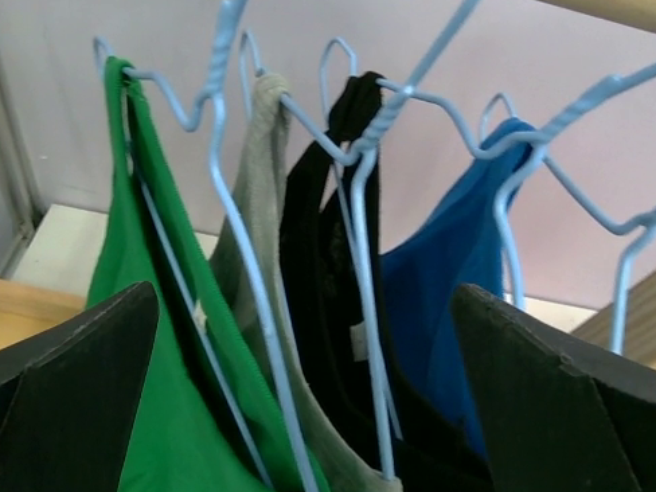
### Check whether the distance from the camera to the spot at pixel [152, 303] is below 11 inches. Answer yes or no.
Yes

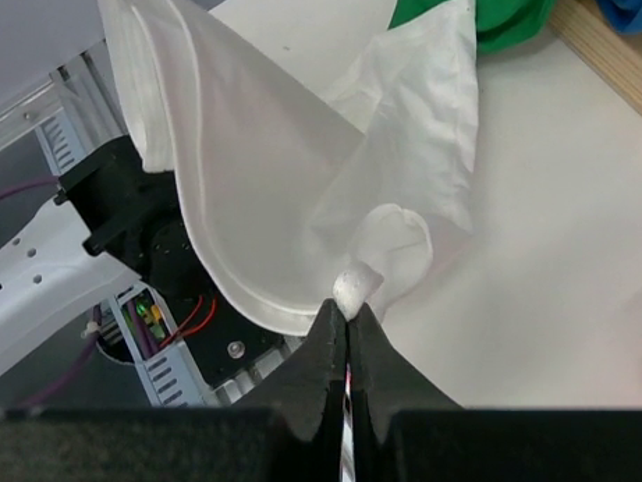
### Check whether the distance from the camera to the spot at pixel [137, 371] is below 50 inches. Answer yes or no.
Yes

